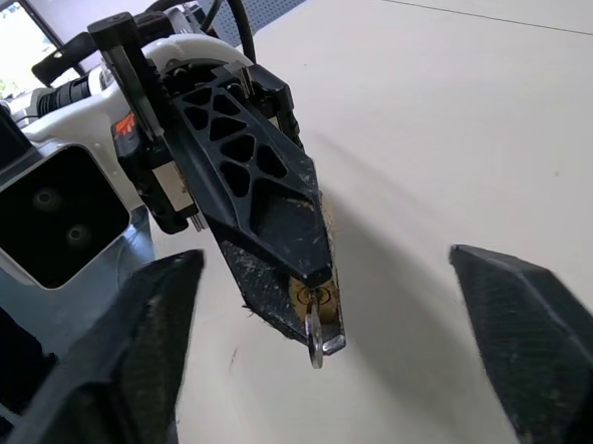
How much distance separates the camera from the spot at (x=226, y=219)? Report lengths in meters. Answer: Depth: 0.087 m.
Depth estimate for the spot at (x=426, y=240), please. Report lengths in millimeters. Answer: Somewhere near 238 mm.
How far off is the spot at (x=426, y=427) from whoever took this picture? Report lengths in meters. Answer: I'd estimate 0.171 m.
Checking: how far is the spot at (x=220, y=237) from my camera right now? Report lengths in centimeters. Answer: Somewhere near 9.4 cm.
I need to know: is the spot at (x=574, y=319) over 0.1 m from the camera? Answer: no
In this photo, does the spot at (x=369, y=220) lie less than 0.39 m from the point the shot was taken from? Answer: yes
